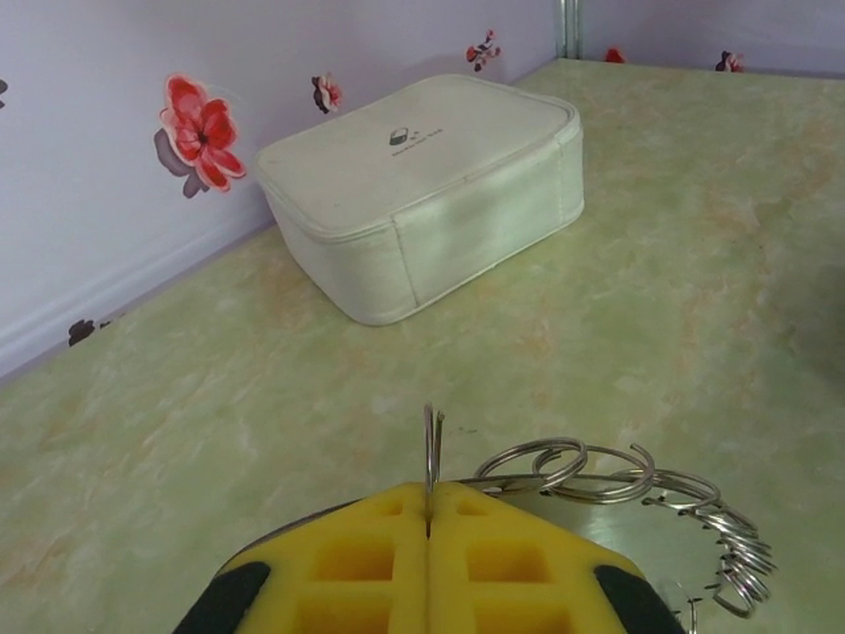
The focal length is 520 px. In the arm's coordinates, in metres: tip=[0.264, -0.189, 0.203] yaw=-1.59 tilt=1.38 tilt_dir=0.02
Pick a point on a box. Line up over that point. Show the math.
Box: at (423, 185)
Spot straight below the gripper: below the image
Offset right in the image ≈ -0.027 m
Offset up in the image ≈ 0.311 m
Image right, in the arm's axes = (cos(yaw), sin(yaw)) = (cos(-1.59), sin(-1.59)) = (-0.019, -1.000)
Image up, in the arm's axes = (-sin(yaw), cos(yaw)) = (1.000, -0.019)
Move = offset right × image right + offset up × image up = -0.027 × (-0.019, -1.000) + 0.311 × (1.000, -0.019) = (0.312, 0.021) m
Target = tip + move = (0.264, -0.189) + (0.312, 0.021) = (0.576, -0.168) m
Distance to move = √(0.312² + 0.021²) = 0.313 m
Lined up before moving (within 0.02 m)? 0.313 ≥ 0.02, so no
